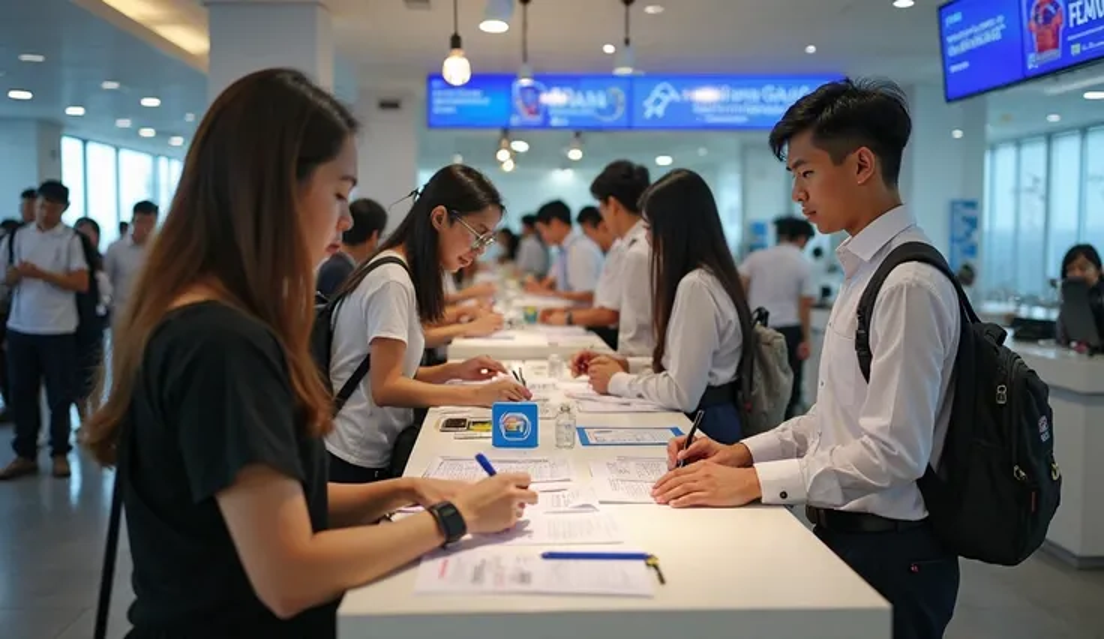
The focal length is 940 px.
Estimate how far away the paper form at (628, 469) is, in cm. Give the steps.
Opposite edges: (589, 468), (666, 470)
Physical size across the line of sight ≈ 17.3 cm
Size in the image = √((666 - 589)² + (470 - 468)²) = 77 px
Distance = focal length · physical size / size in the image = 940 · 17.3 / 77 = 211.2 cm
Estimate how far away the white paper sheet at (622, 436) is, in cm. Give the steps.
Opposite edges: (577, 433), (681, 433)
Physical size across the line of sight ≈ 27.6 cm
Size in the image = 681 - 577 = 104 px
Distance = focal length · physical size / size in the image = 940 · 27.6 / 104 = 249.5 cm
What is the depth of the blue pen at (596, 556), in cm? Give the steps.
Opposite edges: (540, 555), (651, 556)
Physical size across the line of sight ≈ 17.5 cm
Size in the image = √((651 - 540)² + (556 - 555)²) = 111 px
Distance = focal length · physical size / size in the image = 940 · 17.5 / 111 = 148.2 cm
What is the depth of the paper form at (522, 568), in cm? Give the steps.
Opposite edges: (418, 570), (652, 573)
Physical size across the line of sight ≈ 34.7 cm
Size in the image = √((652 - 418)² + (573 - 570)²) = 234 px
Distance = focal length · physical size / size in the image = 940 · 34.7 / 234 = 139.4 cm
